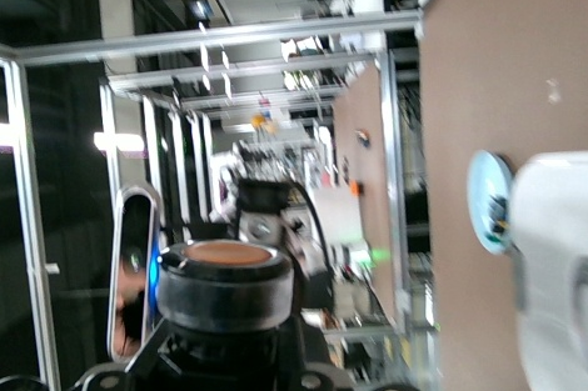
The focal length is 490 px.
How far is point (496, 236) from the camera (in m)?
0.83
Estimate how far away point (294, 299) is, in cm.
31.2
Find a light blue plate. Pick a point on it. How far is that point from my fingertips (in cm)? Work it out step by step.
Where the fingertips would meet: at (231, 345), depth ≈ 16.4 cm
Light blue plate: at (489, 183), depth ≈ 84.9 cm
Forward = object depth - fingertip depth = 84.9 - 16.4 = 68.5 cm
Right of the fingertips ≈ 41.0 cm
Down from the fingertips ≈ -3.6 cm
Total distance = √(forward² + right² + down²) = √(68.5² + 41.0² + (-3.6)²) = 79.9 cm
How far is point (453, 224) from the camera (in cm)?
114.5
